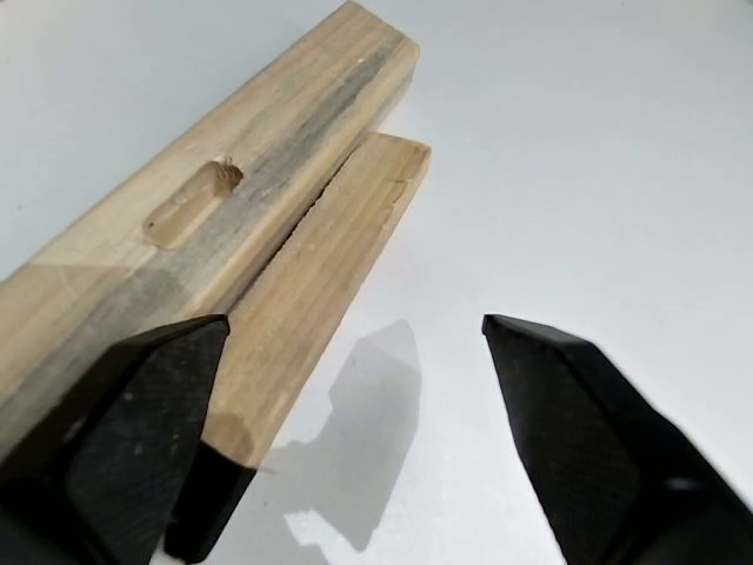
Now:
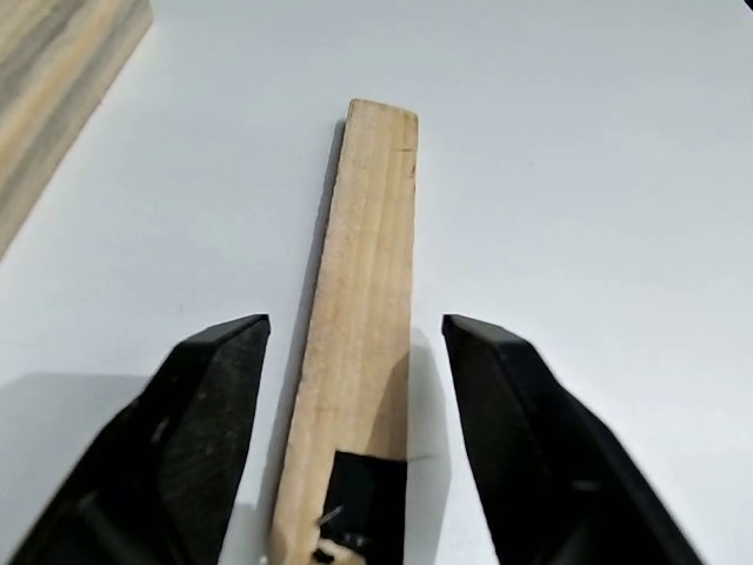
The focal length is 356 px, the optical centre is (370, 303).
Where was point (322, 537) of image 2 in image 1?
out of view
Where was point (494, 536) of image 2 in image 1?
on the gripper
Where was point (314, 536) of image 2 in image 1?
out of view
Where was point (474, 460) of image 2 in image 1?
on the gripper
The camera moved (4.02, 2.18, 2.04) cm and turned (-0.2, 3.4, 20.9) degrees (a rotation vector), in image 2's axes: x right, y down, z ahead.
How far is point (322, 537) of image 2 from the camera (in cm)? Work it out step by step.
Match in image 1: out of view, so can't triangulate
Estimated depth ~ 7.9 cm
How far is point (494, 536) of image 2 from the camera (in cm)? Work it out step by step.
Match in image 1: it moves with the camera, so can't triangulate
Estimated depth ~ 8.1 cm
